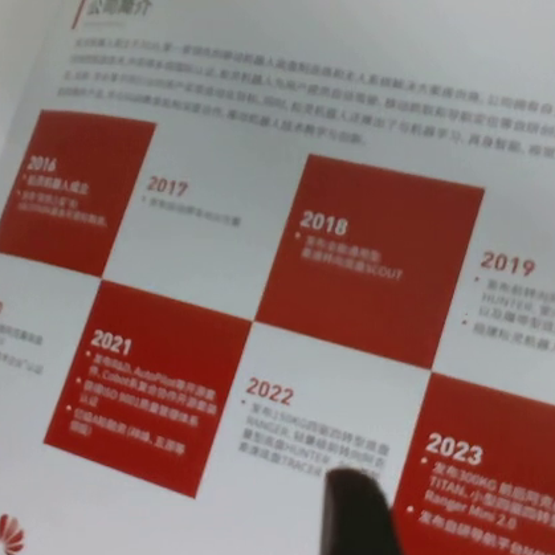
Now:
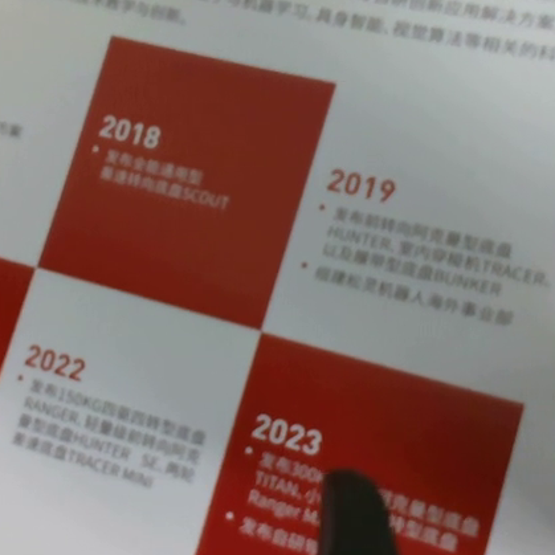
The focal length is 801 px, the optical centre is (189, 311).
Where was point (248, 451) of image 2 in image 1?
[423, 460]
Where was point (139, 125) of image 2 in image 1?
[331, 218]
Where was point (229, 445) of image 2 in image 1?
[408, 456]
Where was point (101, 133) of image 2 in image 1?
[301, 223]
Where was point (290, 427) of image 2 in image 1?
[457, 443]
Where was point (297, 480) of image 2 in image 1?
[463, 483]
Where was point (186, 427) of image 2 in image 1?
[373, 441]
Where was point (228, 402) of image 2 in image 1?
[406, 423]
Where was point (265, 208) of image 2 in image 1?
[432, 279]
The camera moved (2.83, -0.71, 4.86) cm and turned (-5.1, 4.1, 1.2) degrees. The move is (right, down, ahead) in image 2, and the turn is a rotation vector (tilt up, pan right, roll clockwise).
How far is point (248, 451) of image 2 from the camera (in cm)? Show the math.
Same point in image 1: (423, 460)
Lens distortion: small
Without the rotation = (423, 460) rotated by (5.1, -4.1, -1.2) degrees = (362, 381)
Disparity in x = 362 - 248 = 114 px
Pixels from centre = 362 - 189 = 173 px
Depth = (focal length * move right - pixels from centre * move ahead) / disparity = (801 * 2.83 - 173 * 4.86) / 114 = (2266.83 - 840.78) / 114 = 1426.05 / 114 = 12.5 cm
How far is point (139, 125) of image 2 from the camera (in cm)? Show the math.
Same point in image 1: (331, 218)
Lens distortion: small
Without the rotation = (331, 218) rotated by (5.1, -4.1, -1.2) degrees = (271, 144)
Disparity in x = 271 - 139 = 132 px
Pixels from centre = 271 - 189 = 82 px
Depth = (focal length * move right - pixels from centre * move ahead) / disparity = (801 * 2.83 - 82 * 4.86) / 132 = (2266.83 - 398.52) / 132 = 1868.31 / 132 = 14.2 cm
